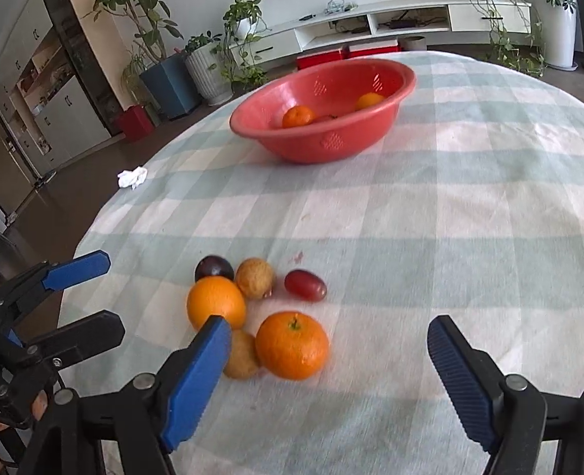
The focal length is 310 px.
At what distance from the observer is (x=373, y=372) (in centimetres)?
14.7

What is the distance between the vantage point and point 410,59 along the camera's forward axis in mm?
454

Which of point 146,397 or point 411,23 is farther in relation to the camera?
point 411,23

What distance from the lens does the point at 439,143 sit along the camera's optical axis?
259 mm

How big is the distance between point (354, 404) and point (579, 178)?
0.804 feet

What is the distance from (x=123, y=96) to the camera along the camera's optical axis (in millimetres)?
2619

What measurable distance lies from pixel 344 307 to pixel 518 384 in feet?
0.41

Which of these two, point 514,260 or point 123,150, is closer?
point 514,260

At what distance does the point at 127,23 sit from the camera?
7.227 ft

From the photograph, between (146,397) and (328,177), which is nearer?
(146,397)

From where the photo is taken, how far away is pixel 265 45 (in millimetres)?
1849

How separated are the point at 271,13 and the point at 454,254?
245.5 centimetres

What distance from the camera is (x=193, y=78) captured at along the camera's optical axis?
2.16 m

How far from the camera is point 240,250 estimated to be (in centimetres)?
25.1

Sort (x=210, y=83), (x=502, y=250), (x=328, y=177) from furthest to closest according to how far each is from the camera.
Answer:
(x=210, y=83)
(x=328, y=177)
(x=502, y=250)

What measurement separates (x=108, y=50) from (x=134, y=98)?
62.9cm

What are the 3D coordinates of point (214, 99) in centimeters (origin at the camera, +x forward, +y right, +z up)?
(227.5, -64.6, 109.8)

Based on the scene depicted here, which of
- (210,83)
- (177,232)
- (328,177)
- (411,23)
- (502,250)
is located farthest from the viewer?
(210,83)

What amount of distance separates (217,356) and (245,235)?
164 mm

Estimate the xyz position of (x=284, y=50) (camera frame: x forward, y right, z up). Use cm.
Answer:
(185.8, -8.0, 127.5)

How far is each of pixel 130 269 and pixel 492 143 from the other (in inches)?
14.76

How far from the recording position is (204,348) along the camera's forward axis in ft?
0.32

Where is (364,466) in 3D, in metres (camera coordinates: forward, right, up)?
(0.112, 0.030, -0.106)
